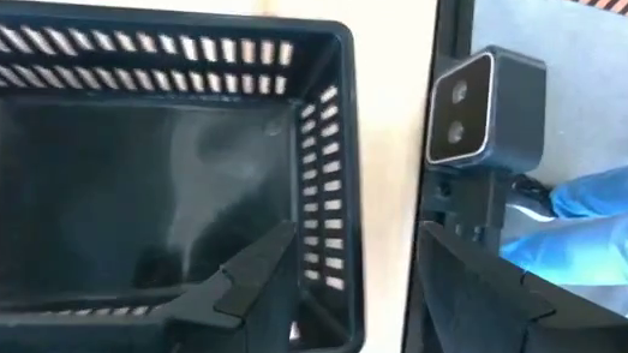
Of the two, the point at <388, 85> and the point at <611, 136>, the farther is the point at <611, 136>.
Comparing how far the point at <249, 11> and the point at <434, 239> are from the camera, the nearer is the point at <434, 239>.
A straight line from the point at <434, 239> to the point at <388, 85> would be 0.124 meters long.
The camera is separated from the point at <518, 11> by 1.199 meters.
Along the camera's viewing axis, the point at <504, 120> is 0.145 meters out.
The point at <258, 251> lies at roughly 0.083 meters from the camera.
